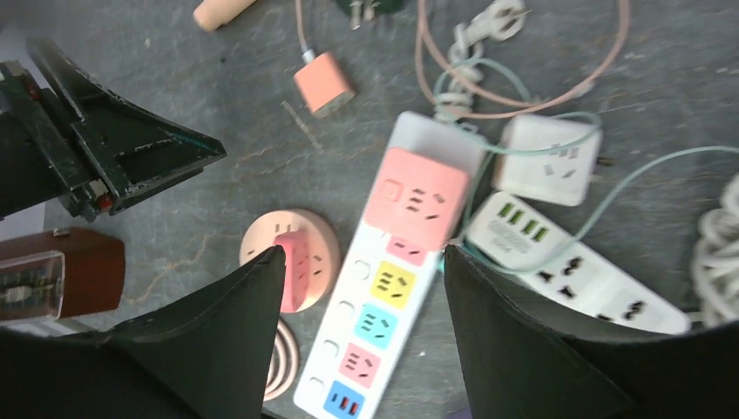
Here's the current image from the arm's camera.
Give the 3D coordinates of the white adapter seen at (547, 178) relative to the camera origin, in cm, with the axis convention x right, y down, z forward.
(12.5, -2.3, 26.1)
To reach the small pink plug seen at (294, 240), what x, y, z offset in cm should be added to the fingertip position? Axes are the camera's: x right, y down, z forward.
(-5.9, 0.7, 16.1)
